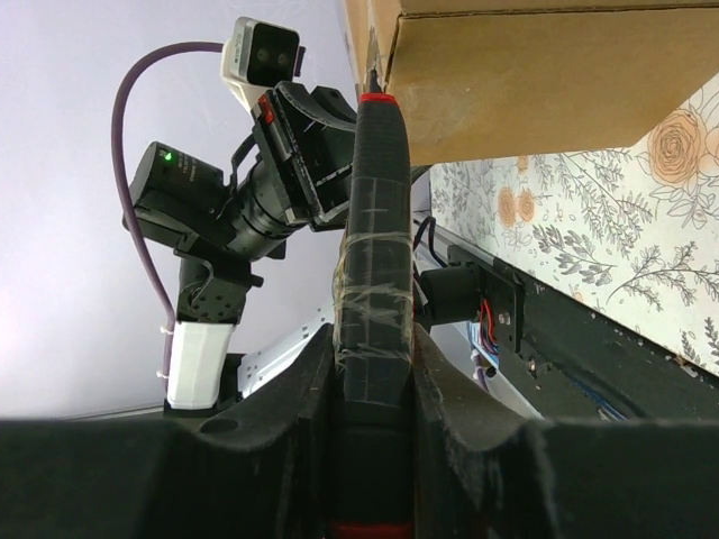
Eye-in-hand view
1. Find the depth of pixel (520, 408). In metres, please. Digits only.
0.480
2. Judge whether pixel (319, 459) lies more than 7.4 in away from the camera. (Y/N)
N
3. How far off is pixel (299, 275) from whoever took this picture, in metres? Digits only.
0.836
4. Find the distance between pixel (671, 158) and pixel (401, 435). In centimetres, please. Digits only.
24.3
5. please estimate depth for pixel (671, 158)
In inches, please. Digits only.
10.0
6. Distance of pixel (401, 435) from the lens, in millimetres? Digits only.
97
